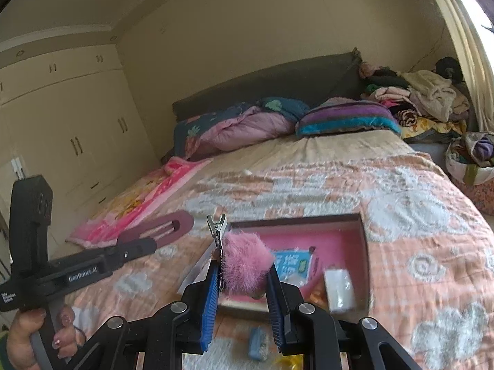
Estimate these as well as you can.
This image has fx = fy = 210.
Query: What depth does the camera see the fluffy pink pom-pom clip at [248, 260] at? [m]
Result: 0.115 meters
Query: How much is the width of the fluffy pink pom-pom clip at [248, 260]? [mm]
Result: 27 millimeters
